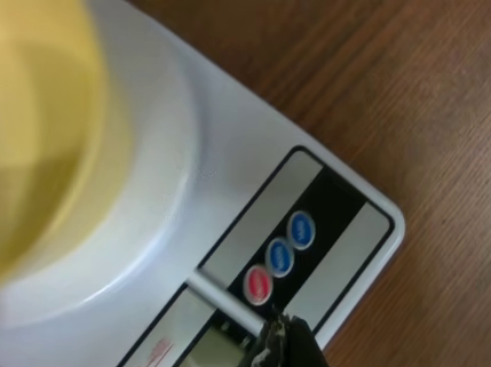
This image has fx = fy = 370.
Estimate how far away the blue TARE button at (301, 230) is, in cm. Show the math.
Real size ≈ 1.6 cm
Edge pixels: (301, 212), (301, 249)
Size in pixels = 249 - 212 = 37 px
Distance from the camera = focal length × real size / size in pixels = 370 × 1.6 / 37 = 16.0 cm
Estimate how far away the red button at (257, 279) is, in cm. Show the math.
Real size ≈ 1.6 cm
Edge pixels: (257, 265), (257, 304)
Size in pixels = 304 - 265 = 39 px
Distance from the camera = focal length × real size / size in pixels = 370 × 1.6 / 39 = 15.2 cm
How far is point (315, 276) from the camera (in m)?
0.156
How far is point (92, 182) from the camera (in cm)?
11.7
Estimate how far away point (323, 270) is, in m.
0.156
